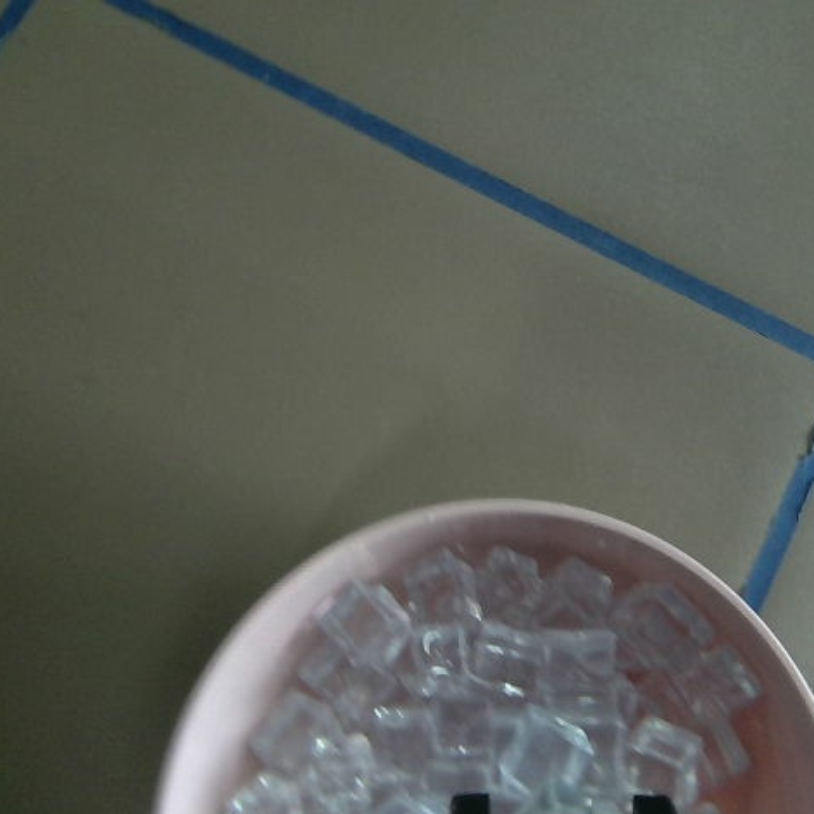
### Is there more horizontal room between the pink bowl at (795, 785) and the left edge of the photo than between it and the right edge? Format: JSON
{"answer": "yes"}

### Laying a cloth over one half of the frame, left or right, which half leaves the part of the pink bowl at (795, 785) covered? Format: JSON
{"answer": "right"}

